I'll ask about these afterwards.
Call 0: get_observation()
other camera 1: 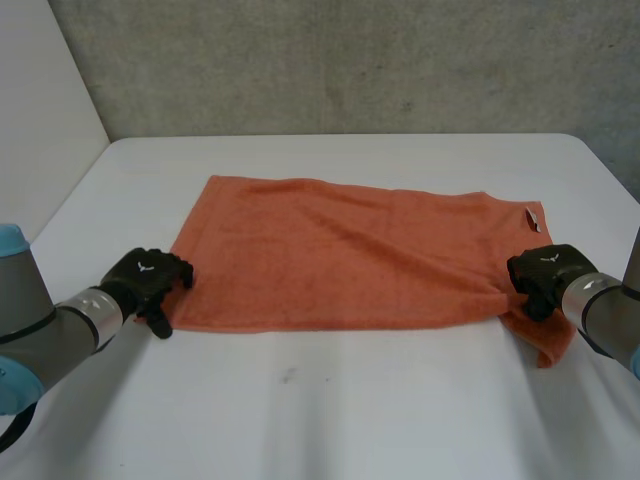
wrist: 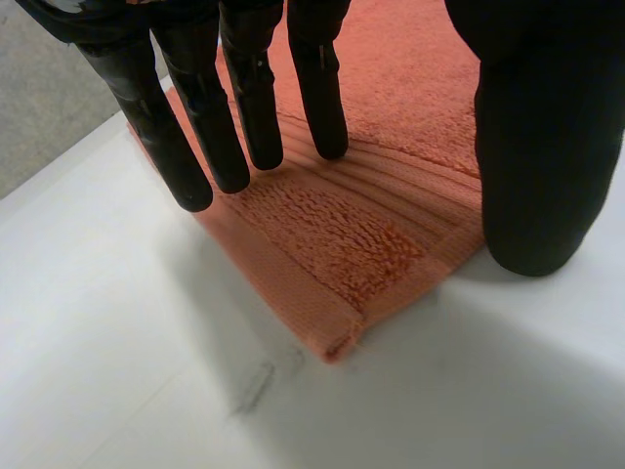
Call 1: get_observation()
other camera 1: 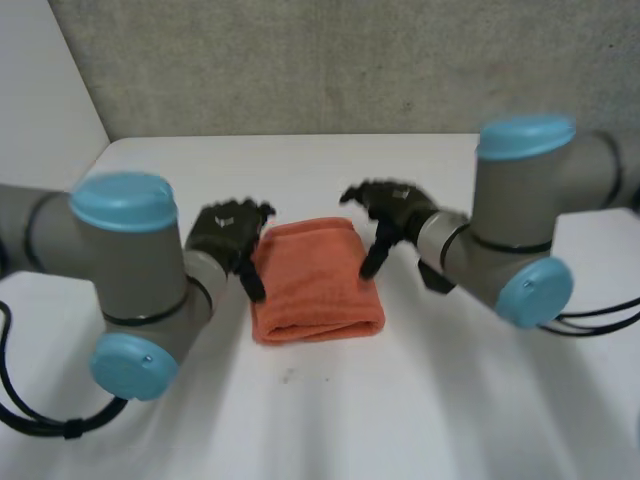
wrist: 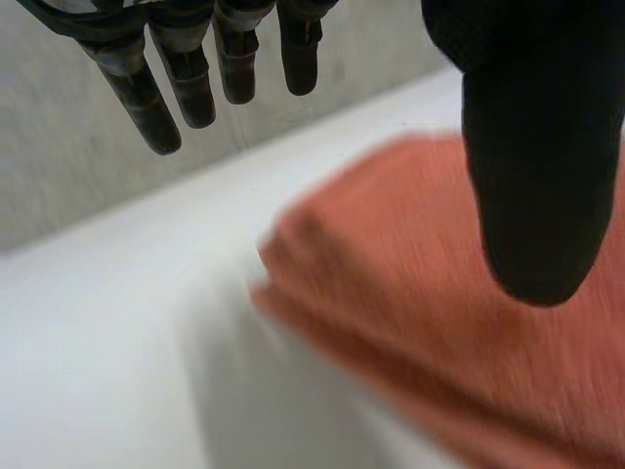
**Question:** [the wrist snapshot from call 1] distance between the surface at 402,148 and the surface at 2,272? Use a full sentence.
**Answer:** The actual distance between the surface at 402,148 and the surface at 2,272 is close to 20.3 inches.

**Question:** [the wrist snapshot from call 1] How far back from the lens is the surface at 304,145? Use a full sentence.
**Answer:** The surface at 304,145 appears at a camera distance of 23.3 inches.

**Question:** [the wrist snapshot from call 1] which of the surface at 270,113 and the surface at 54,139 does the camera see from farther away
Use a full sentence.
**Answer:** Between the surface at 270,113 and the surface at 54,139, the one lying at greater depth is the surface at 270,113.

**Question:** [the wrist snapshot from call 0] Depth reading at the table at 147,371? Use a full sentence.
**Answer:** The distance from the camera to the table at 147,371 comes out to 5.2 inches.

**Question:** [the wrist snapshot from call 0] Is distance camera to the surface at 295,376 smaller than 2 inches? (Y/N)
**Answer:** N

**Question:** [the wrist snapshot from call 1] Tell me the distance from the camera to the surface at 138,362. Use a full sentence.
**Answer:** Measured from the camera, the surface at 138,362 is 10.1 inches away.

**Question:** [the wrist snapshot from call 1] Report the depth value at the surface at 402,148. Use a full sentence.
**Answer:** The surface at 402,148 is at a depth of 10.6 inches.

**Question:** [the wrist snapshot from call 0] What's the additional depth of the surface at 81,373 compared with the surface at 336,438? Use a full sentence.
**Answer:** The range offset of the surface at 81,373 beyond the surface at 336,438 is 2.4 inches.

